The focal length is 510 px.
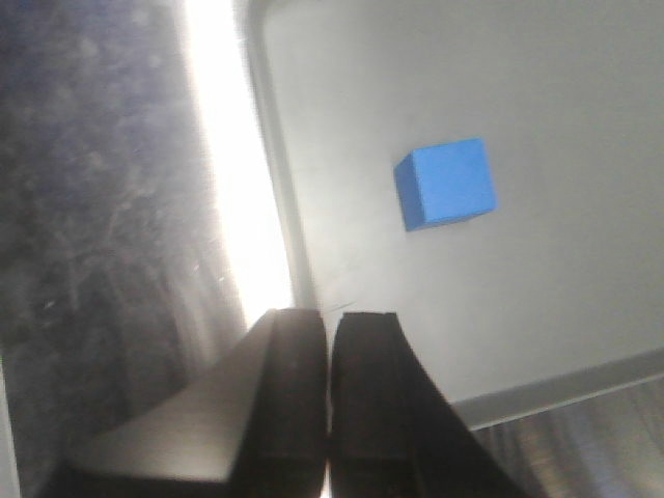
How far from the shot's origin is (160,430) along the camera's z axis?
0.225 feet

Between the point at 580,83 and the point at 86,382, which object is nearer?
the point at 86,382

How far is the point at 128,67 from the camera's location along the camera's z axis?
0.266m

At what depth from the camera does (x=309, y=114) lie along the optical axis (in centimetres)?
27.0

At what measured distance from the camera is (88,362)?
0.243 meters

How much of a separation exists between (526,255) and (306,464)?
22.4 cm

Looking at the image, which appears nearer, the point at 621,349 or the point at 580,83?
the point at 621,349

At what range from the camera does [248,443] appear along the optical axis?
0.069 m

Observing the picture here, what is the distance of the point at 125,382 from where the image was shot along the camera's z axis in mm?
243

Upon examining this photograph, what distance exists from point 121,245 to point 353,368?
0.623 feet

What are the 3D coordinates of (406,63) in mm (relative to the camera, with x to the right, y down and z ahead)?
(46, -89, 280)

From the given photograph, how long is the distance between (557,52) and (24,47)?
285 millimetres

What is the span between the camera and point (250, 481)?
0.070m

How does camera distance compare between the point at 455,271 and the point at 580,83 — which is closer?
the point at 455,271

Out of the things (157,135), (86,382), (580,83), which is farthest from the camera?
(580,83)

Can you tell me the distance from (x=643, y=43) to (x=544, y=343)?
0.619ft

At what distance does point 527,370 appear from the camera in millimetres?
264

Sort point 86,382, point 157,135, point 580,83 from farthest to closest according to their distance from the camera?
point 580,83 > point 157,135 > point 86,382

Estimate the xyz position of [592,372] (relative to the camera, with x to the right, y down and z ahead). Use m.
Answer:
(0.137, 0.073, 0.262)

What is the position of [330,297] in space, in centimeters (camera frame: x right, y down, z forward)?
(0.5, 3.5, 25.7)

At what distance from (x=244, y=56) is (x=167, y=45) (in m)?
0.040

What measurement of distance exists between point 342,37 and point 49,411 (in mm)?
235

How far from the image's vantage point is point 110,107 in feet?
0.859
